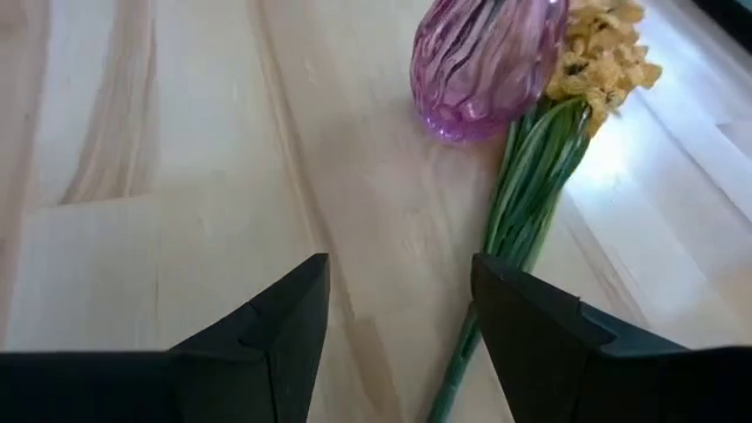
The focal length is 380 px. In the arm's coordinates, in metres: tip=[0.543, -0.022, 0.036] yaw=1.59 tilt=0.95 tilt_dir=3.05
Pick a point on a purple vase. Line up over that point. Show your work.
Purple vase: pixel (488, 59)
Going straight down, the gripper lands at: (387, 313)
Offset right in the image ≈ 0.032 m
Offset up in the image ≈ 0.083 m
Image right, in the arm's axes = (cos(yaw), sin(yaw)) = (cos(1.59), sin(1.59)) = (-0.019, 1.000)
Image up, in the arm's axes = (-sin(yaw), cos(yaw)) = (-1.000, -0.019)
Move = offset right × image right + offset up × image up = 0.032 × (-0.019, 1.000) + 0.083 × (-1.000, -0.019) = (-0.084, 0.030) m
Goal = tip + move = (0.543, -0.022) + (-0.084, 0.030) = (0.459, 0.008) m
Length of the move = √((-0.084)² + 0.030²) = 0.089 m
Lined up already (within 0.02 m)? 0.089 ≥ 0.02, so no
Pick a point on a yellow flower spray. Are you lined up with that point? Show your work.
Yellow flower spray: pixel (535, 200)
Going straight down, the gripper lands at: (387, 313)
Offset right in the image ≈ 0.063 m
Offset up in the image ≈ 0.048 m
Image right, in the arm's axes = (cos(yaw), sin(yaw)) = (cos(1.59), sin(1.59)) = (-0.019, 1.000)
Image up, in the arm's axes = (-sin(yaw), cos(yaw)) = (-1.000, -0.019)
Move = offset right × image right + offset up × image up = 0.063 × (-0.019, 1.000) + 0.048 × (-1.000, -0.019) = (-0.049, 0.062) m
Goal = tip + move = (0.543, -0.022) + (-0.049, 0.062) = (0.494, 0.040) m
Length of the move = √((-0.049)² + 0.062²) = 0.079 m
Lined up (within 0.02 m)? 0.079 ≥ 0.02, so no
